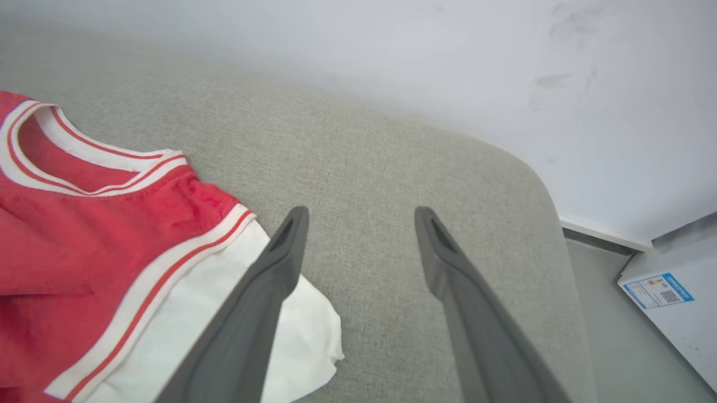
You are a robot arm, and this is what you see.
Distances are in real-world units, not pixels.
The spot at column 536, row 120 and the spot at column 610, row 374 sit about 0.574 m from each other.
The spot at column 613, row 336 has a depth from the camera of 0.605 m.
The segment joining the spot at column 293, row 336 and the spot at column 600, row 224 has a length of 0.817 m.
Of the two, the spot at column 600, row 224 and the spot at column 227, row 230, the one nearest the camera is the spot at column 227, row 230.
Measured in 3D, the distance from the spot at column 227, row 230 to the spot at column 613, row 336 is 0.852 m.
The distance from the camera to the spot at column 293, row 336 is 0.183 m.
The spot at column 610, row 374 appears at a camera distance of 0.557 m.
